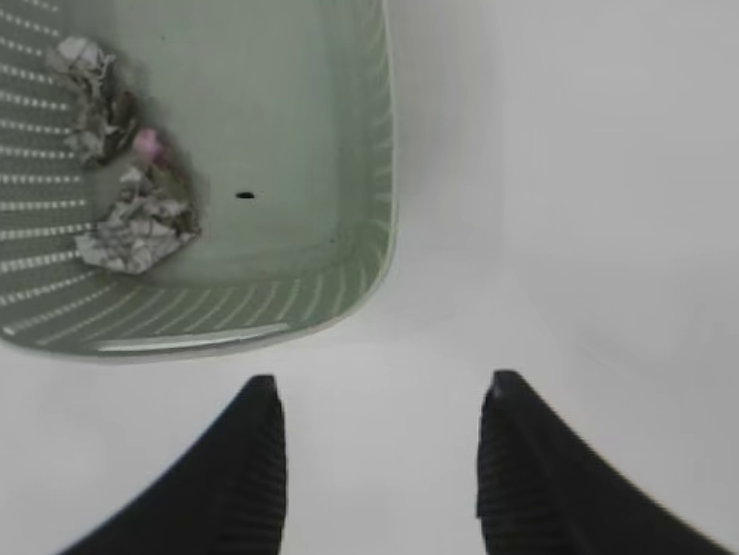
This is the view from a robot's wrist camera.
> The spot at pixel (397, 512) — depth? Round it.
33 cm
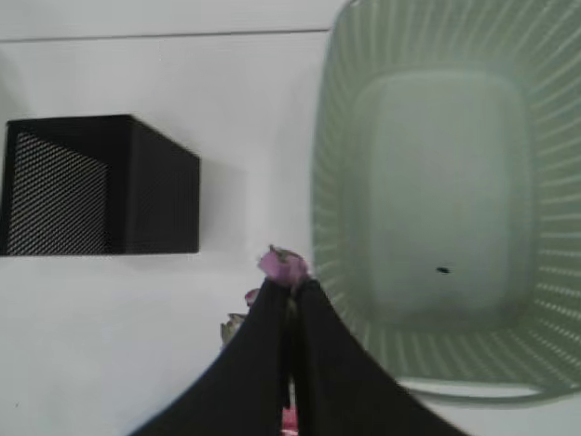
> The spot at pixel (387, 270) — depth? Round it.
31 cm
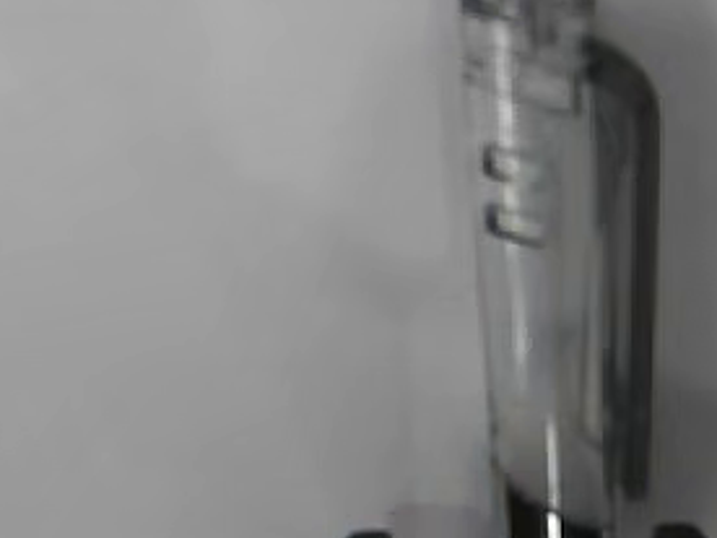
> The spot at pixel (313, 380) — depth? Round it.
12 cm
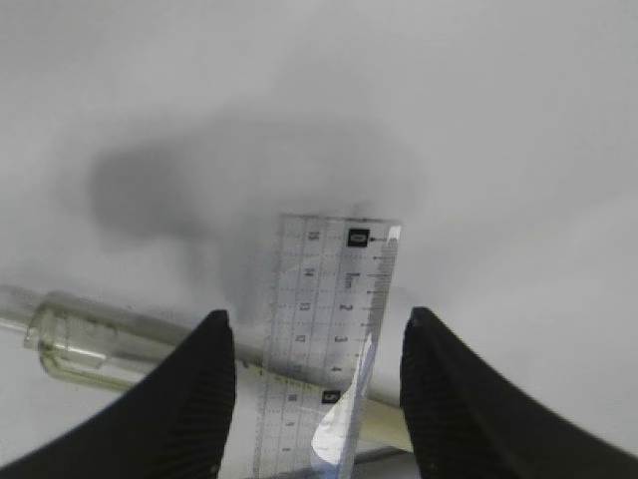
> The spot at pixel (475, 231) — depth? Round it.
13 cm
